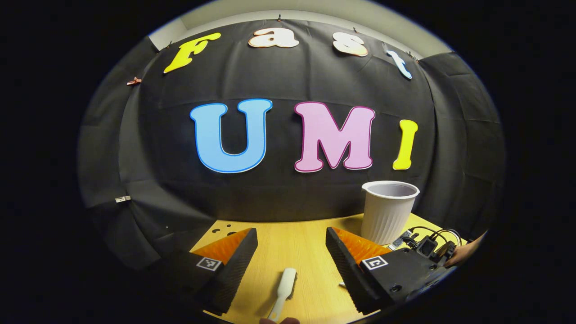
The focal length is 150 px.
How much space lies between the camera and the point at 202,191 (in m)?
0.40

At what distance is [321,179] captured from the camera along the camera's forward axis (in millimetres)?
405

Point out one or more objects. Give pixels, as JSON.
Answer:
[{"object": "broom", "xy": [283, 292]}]

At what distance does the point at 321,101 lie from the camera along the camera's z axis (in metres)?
0.34

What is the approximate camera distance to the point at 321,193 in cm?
41.9

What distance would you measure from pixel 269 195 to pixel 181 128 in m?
0.37

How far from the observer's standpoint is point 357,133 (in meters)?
0.36

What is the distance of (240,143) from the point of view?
36.3 centimetres

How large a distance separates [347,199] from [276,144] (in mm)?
296

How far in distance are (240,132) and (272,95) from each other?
142mm

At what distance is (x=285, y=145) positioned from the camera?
0.38 meters

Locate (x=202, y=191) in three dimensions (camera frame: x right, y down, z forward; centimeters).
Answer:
(-27.2, 9.8, 39.6)

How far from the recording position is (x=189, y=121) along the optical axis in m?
0.34

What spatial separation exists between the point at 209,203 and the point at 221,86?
0.41 metres

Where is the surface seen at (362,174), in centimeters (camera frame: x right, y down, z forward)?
(23.4, 3.4, 40.4)
